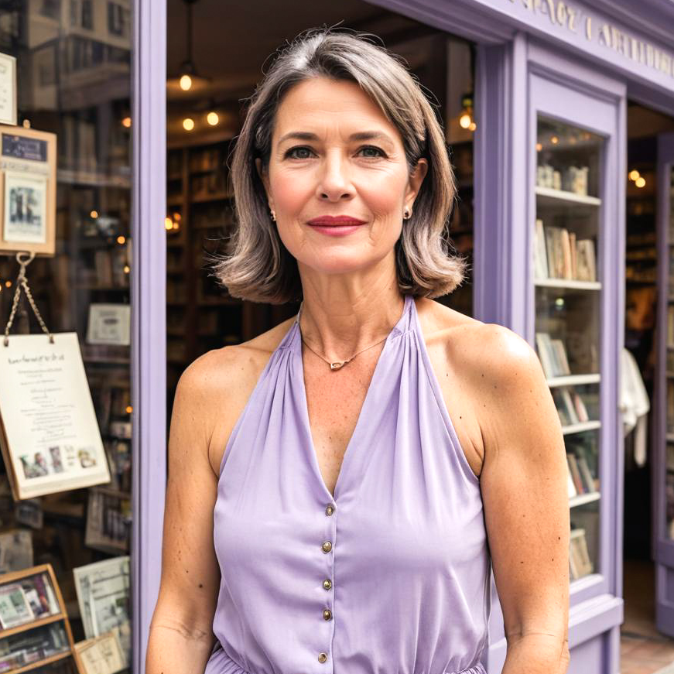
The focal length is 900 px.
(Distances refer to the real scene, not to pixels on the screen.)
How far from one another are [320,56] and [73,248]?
1560 millimetres

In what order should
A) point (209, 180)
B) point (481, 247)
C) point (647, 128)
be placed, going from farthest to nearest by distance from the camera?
point (209, 180), point (647, 128), point (481, 247)

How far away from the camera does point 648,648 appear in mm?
5325

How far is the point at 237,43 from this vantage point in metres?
6.69

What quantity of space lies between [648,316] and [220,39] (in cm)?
399

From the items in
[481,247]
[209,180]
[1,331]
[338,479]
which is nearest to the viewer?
[338,479]

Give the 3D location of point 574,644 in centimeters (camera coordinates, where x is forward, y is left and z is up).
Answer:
(421, -112, -145)

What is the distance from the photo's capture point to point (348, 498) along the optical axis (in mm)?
1371

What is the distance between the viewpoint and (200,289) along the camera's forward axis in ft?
29.8

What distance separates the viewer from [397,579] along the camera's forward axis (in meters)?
1.34

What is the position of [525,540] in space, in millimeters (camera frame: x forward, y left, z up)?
(1390, -293, -316)

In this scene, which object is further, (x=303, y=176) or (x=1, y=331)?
(x=1, y=331)

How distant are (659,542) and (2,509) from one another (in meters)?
4.37

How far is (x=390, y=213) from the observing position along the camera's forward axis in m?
1.45

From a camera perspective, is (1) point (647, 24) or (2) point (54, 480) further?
(1) point (647, 24)

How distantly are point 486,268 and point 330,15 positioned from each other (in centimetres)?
288

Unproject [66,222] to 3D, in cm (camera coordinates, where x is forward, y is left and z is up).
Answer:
(276, 83, 35)

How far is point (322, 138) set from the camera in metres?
1.42

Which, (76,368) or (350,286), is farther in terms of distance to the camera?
(76,368)

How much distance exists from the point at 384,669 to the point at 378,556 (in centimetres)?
18

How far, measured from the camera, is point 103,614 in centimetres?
280

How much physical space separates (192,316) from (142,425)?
6.49m

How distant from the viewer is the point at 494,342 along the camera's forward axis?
56.3 inches
